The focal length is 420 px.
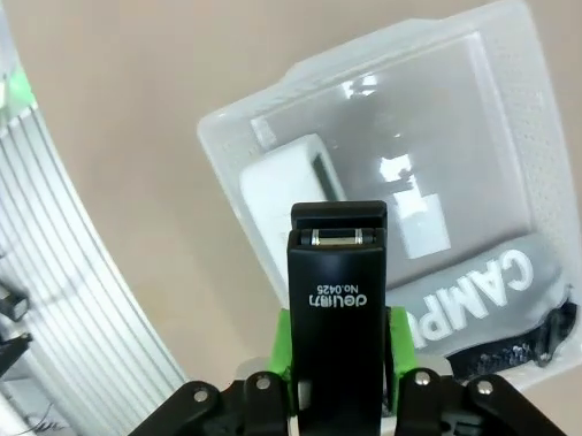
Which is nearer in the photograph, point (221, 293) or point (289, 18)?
point (289, 18)

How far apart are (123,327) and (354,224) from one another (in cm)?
57.3

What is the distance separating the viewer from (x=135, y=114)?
13.12 inches

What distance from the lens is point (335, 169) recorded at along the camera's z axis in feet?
1.057

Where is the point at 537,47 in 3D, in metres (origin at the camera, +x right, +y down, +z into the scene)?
(0.145, -0.101, 0.202)

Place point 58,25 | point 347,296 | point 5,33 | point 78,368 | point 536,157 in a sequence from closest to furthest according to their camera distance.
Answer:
1. point 347,296
2. point 536,157
3. point 58,25
4. point 5,33
5. point 78,368

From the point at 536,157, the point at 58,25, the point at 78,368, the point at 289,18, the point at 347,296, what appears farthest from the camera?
the point at 78,368

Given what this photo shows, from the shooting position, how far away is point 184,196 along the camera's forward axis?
35.3 cm

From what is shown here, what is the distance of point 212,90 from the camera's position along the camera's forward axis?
317 millimetres

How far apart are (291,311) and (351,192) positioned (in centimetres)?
21.6

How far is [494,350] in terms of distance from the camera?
25.1cm

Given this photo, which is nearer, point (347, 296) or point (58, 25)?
point (347, 296)

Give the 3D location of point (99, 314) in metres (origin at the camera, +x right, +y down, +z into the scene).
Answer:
(-0.303, 0.152, 0.600)

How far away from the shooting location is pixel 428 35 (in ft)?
0.703

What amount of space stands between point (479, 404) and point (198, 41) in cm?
30.7

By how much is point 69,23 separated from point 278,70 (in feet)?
0.664

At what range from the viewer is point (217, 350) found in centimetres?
40.7

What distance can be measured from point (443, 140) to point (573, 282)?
0.147 meters

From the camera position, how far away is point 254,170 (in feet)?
0.862

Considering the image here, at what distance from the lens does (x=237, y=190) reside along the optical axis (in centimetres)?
26.8

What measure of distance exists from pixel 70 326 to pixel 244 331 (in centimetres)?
40.8

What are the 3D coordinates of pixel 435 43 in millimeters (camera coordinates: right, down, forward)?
(105, -129, 276)

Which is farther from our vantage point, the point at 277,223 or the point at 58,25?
the point at 58,25
